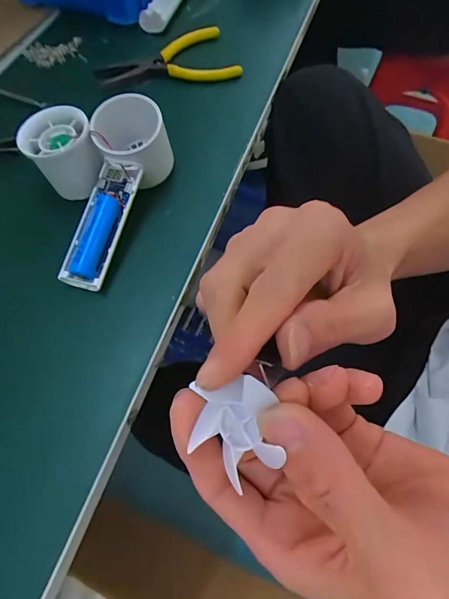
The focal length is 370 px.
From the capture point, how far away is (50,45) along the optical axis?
412 millimetres

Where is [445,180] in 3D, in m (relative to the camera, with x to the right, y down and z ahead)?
(0.182, -0.099, 0.304)

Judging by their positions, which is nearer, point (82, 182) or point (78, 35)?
point (82, 182)

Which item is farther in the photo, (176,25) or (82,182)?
(176,25)

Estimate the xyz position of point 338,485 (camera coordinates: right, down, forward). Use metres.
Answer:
(0.035, 0.058, 0.114)

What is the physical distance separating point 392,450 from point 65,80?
0.49 m

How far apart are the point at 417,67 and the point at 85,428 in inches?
40.70

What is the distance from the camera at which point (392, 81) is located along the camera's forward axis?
900 millimetres

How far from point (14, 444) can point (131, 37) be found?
536mm

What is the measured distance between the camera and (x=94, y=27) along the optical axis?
16.88 inches

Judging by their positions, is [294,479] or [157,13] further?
[157,13]

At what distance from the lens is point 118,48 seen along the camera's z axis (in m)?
0.43

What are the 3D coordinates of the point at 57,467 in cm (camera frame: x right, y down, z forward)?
(-23.0, 23.2, 50.9)

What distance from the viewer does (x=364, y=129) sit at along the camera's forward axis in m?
0.42

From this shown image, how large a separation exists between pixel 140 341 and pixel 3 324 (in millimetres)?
178

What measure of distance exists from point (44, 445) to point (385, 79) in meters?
1.04

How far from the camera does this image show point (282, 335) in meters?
0.14

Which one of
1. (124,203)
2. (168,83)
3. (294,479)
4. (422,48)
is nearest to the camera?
(294,479)

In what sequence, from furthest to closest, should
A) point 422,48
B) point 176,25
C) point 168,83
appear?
1. point 422,48
2. point 176,25
3. point 168,83

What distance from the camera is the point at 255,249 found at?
158 mm

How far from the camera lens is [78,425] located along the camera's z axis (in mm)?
523

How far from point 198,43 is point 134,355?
0.42 meters

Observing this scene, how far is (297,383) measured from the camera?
136 mm
